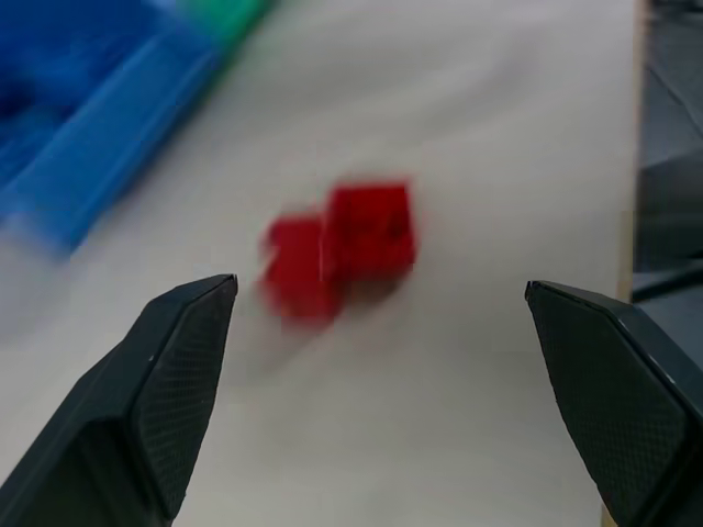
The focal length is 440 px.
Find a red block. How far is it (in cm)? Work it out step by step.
Pixel: (369, 235)
Edges: (324, 234), (413, 230)
Span in the image = sqrt((413 - 324)^2 + (234 - 230)^2) = 89 px
Actual span ≈ 3.6 cm
Distance = focal length * actual span / span in the image = 440 * 3.6 / 89 = 17.8 cm
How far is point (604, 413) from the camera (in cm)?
7.1
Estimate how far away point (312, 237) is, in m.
0.164
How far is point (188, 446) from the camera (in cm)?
7.2
